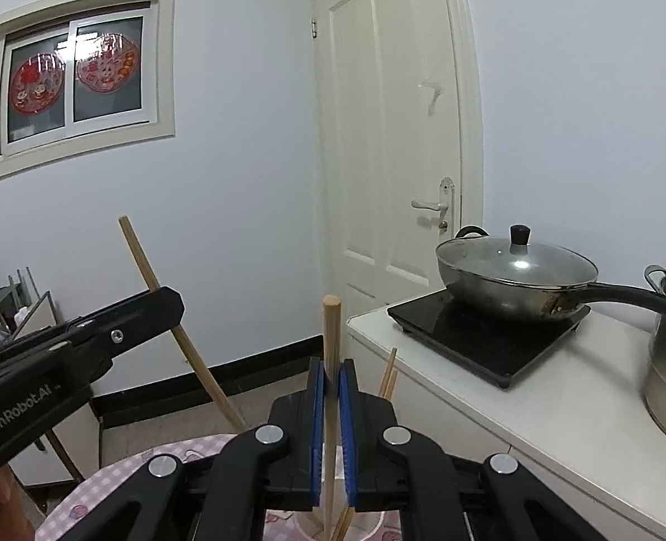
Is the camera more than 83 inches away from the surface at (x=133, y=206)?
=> no
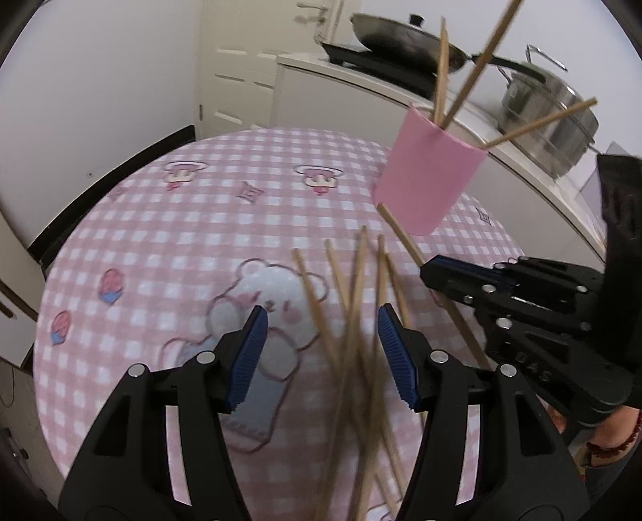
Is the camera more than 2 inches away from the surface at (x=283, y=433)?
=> yes
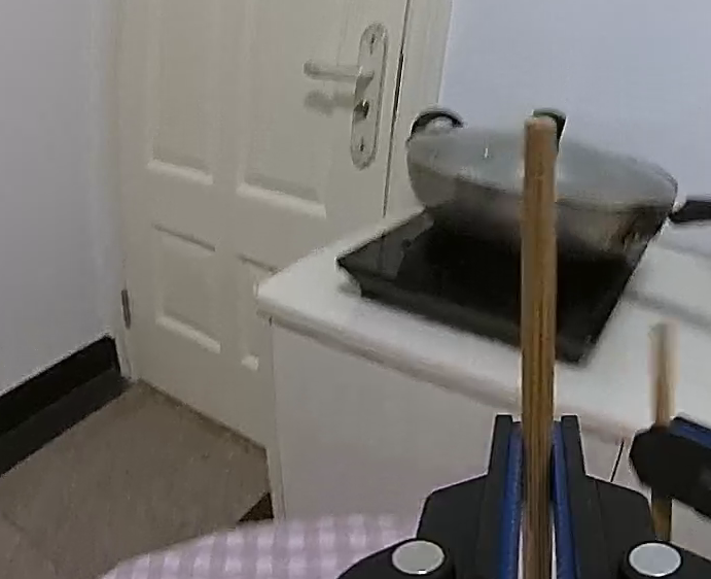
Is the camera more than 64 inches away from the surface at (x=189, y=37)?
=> no
